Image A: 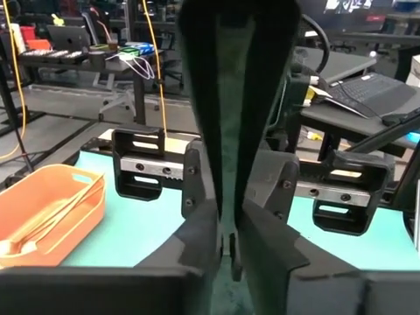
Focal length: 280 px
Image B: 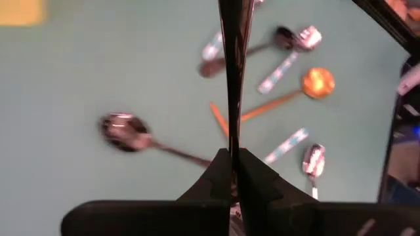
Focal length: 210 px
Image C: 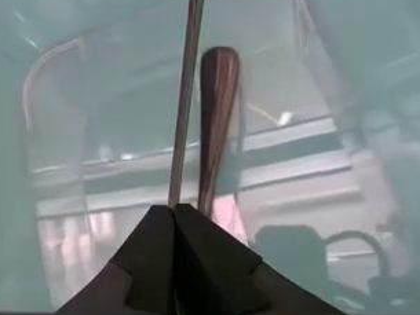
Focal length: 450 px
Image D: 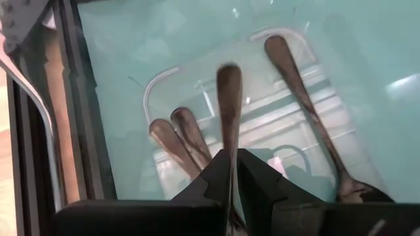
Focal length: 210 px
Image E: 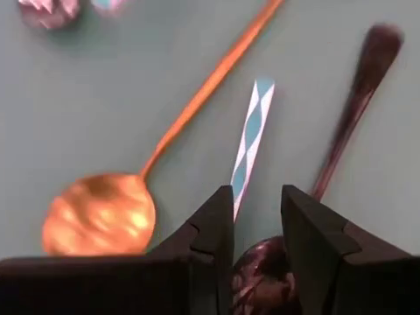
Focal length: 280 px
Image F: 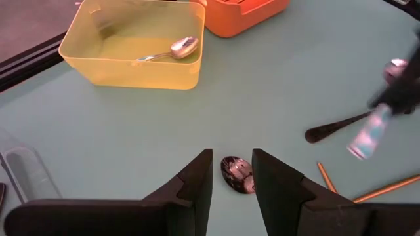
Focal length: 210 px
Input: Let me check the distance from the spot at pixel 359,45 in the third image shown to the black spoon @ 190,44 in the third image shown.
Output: approx 0.07 m
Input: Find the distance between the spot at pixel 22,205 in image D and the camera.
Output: Around 0.16 m.
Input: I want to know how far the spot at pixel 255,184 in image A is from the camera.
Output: Looks like 0.17 m.
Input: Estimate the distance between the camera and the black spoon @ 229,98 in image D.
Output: Maybe 0.17 m.
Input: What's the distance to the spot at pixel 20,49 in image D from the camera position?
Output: Maybe 0.19 m.
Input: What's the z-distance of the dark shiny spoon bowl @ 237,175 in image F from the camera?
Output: The dark shiny spoon bowl @ 237,175 in image F sits about 0.25 m away.
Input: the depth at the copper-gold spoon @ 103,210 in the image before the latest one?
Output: Estimated at 0.14 m.
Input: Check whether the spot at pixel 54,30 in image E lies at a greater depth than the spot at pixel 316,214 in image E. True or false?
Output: true
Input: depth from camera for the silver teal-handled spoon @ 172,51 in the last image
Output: It's 0.34 m away.
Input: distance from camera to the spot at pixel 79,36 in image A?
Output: It's roughly 2.09 m from the lens.
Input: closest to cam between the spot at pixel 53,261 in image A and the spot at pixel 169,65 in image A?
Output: That would be the spot at pixel 53,261 in image A.
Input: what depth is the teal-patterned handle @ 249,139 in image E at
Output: 0.15 m from the camera.
